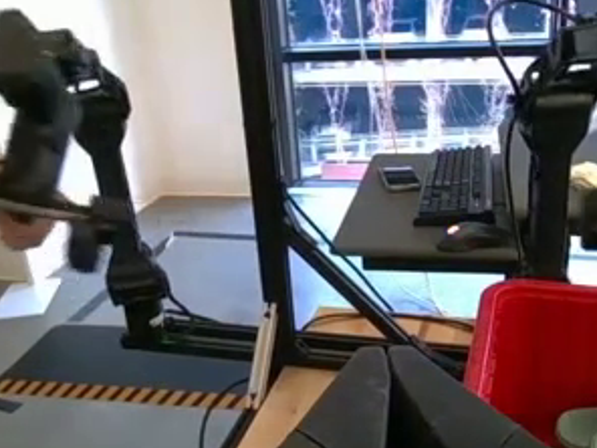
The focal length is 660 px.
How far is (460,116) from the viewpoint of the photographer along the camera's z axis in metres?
3.85

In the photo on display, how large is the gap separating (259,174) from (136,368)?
2139mm

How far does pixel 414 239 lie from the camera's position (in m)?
1.23

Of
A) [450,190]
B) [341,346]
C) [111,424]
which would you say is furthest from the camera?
[111,424]

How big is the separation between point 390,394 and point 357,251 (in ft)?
3.76

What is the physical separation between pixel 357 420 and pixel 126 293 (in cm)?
102.5

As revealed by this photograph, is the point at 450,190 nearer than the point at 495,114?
Yes

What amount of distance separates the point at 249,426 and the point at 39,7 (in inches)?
124.91

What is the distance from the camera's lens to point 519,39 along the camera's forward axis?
141.38 inches

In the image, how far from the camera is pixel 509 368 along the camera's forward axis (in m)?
0.75

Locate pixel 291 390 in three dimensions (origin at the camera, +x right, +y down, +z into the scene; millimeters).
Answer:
(-9, 250, 967)

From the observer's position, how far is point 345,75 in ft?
13.13

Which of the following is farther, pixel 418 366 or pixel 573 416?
pixel 573 416

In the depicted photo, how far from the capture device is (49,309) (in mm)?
3370

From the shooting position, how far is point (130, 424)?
2.45m

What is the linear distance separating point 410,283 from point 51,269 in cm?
291.1

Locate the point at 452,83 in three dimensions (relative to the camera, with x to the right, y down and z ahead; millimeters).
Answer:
(905, -812, 3808)

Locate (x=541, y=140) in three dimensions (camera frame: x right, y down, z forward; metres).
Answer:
(0.284, -0.097, 0.751)

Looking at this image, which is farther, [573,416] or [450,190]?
[450,190]

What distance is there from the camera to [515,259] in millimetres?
1120

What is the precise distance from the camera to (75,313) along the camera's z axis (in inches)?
130.90

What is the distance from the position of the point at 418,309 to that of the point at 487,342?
17.68 inches

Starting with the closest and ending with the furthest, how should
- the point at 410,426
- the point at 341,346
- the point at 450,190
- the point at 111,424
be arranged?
1. the point at 410,426
2. the point at 341,346
3. the point at 450,190
4. the point at 111,424
